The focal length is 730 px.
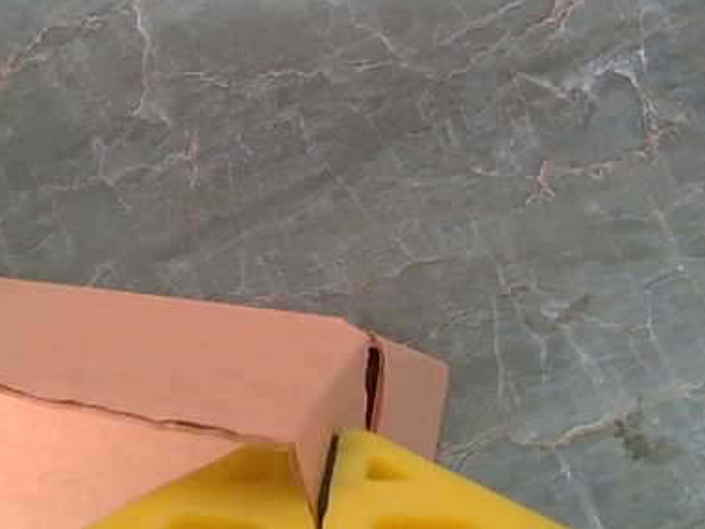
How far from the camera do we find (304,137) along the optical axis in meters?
0.222

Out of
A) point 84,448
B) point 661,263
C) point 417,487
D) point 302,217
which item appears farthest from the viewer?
point 302,217

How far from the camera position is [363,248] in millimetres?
215

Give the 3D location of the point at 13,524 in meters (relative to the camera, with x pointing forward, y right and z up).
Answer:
(0.117, -0.054, -0.041)

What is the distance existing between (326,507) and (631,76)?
171 millimetres

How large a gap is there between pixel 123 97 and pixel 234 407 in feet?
0.563

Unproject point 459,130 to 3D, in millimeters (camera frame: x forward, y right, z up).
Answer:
(212, 32, 40)

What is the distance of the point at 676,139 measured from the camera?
7.86 inches

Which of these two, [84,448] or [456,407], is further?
[456,407]

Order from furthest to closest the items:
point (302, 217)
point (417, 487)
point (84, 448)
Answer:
point (302, 217) → point (84, 448) → point (417, 487)

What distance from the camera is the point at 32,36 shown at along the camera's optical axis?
247mm

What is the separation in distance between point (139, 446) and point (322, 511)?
1.37 inches

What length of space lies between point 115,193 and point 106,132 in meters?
0.022

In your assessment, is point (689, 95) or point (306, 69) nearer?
point (689, 95)

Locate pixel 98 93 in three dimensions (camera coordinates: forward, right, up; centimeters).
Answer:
(23.9, -8.7, 5.8)

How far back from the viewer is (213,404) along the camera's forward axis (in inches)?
3.82

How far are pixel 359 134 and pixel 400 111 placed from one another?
14 millimetres

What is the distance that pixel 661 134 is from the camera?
0.659 ft

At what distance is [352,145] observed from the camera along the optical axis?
219 mm

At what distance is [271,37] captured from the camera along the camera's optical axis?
0.228m

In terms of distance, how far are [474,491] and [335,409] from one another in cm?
2.9

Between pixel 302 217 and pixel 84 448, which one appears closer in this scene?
pixel 84 448

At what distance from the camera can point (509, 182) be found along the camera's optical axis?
20.8 cm
